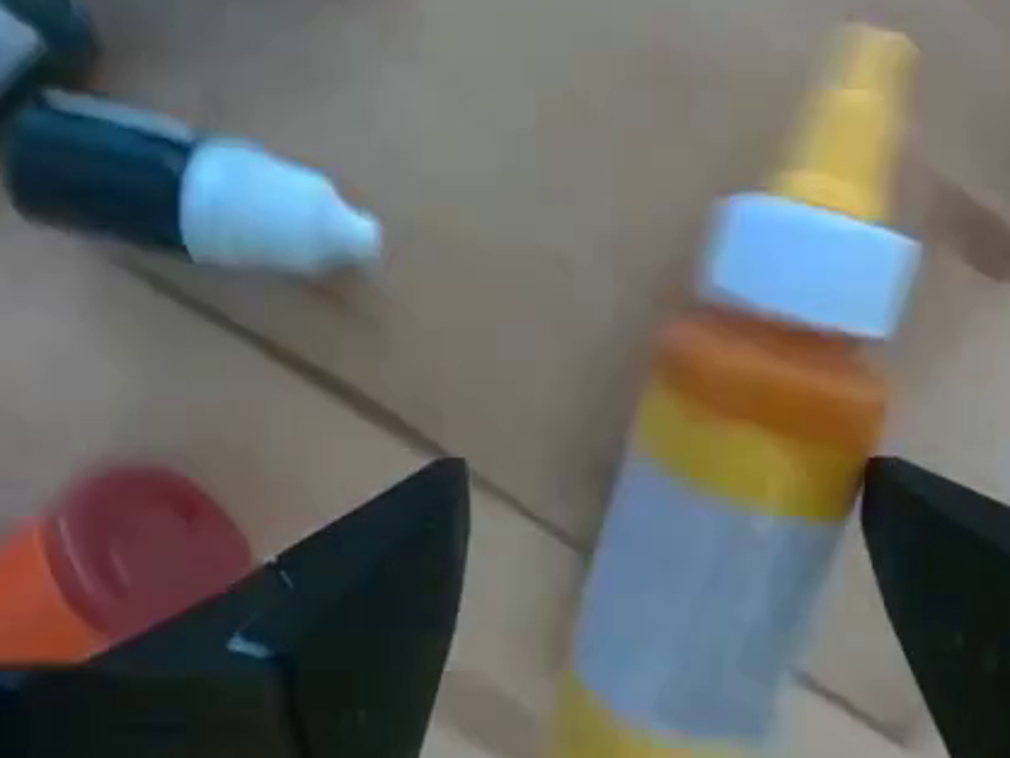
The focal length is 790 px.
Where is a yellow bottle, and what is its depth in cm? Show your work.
Location: (749, 517)
Edge pixels: (644, 392), (866, 462)
Size in the image = √((866 - 644)² + (462 - 392)²) = 233 px
Actual size ≈ 3.2 cm
Distance from the camera = focal length × actual size / size in the image = 790 × 3.2 / 233 = 10.8 cm
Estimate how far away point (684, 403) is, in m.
0.108
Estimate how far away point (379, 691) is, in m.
0.072
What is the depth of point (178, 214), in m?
0.108
